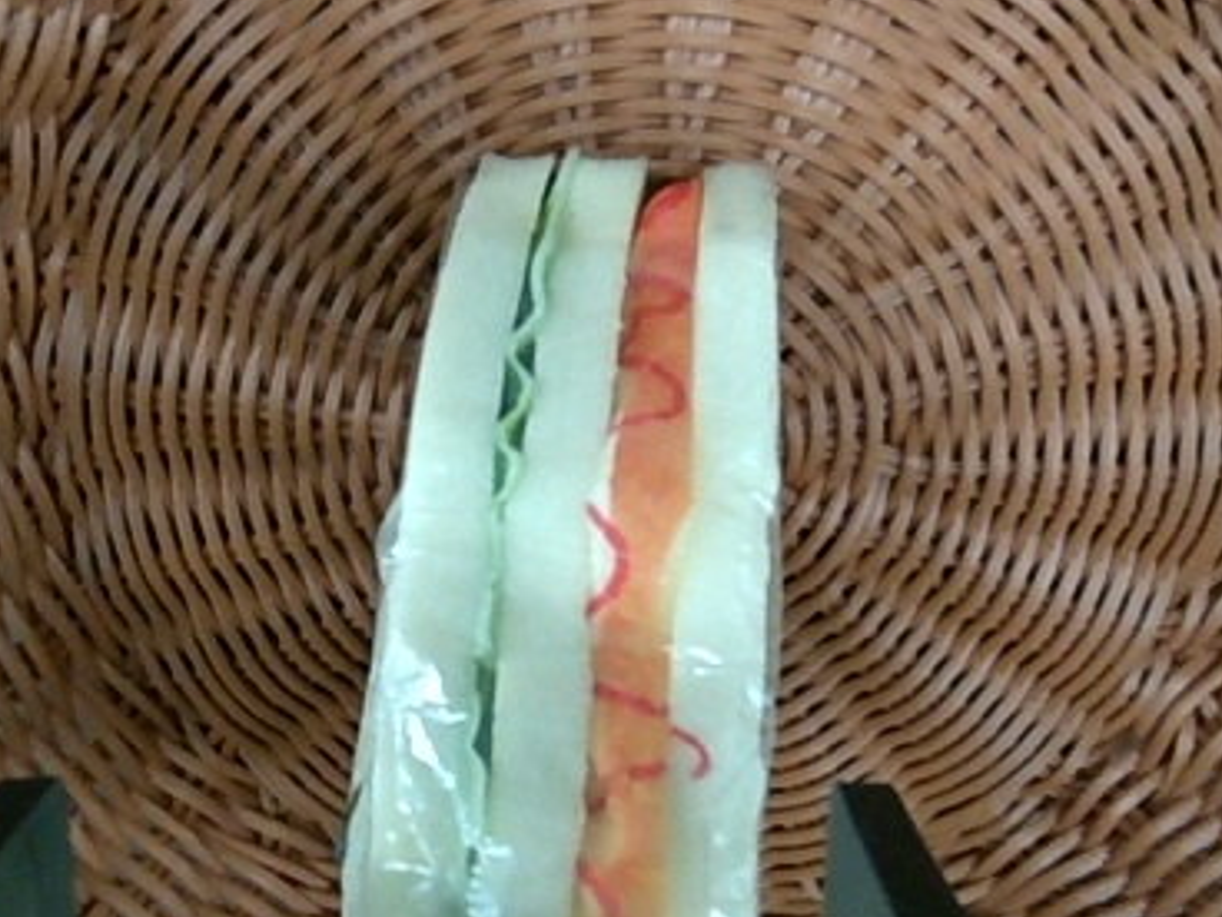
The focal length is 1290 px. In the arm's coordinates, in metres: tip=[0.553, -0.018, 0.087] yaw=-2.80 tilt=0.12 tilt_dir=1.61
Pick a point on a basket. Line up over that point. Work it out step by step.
Basket: pixel (81, 240)
Going straight down, the gripper lands at: (458, 802)
Offset right in the picture ~ -0.071 m
Offset up in the picture ~ 0.059 m
Picture right, in the arm's axes = (cos(yaw), sin(yaw)) = (cos(-2.80), sin(-2.80)) = (-0.942, -0.335)
Picture up, in the arm's axes = (-sin(yaw), cos(yaw)) = (0.335, -0.942)
Move = offset right * picture right + offset up * picture up = -0.071 * (-0.942, -0.335) + 0.059 * (0.335, -0.942) = (0.087, -0.032) m
Target = tip + move = (0.553, -0.018) + (0.087, -0.032) = (0.640, -0.050) m
Length of the move = sqrt(0.087**2 + (-0.032)**2) = 0.093 m
Already lined up (within 0.02 m)? 0.093 >= 0.02, so no
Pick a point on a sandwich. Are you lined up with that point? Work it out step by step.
Sandwich: pixel (579, 739)
Going straight down, the gripper lands at: (458, 802)
Offset right in the picture ~ 0.016 m
Offset up in the picture ~ 0.011 m
Picture right, in the arm's axes = (cos(yaw), sin(yaw)) = (cos(-2.80), sin(-2.80)) = (-0.942, -0.335)
Picture up, in the arm's axes = (-sin(yaw), cos(yaw)) = (0.335, -0.942)
Move = offset right * picture right + offset up * picture up = 0.016 * (-0.942, -0.335) + 0.011 * (0.335, -0.942) = (-0.011, -0.016) m
Target = tip + move = (0.553, -0.018) + (-0.011, -0.016) = (0.542, -0.034) m
Length of the move = sqrt((-0.011)**2 + (-0.016)**2) = 0.019 m
Lined up (within 0.02 m)? 0.019 < 0.02, so yes
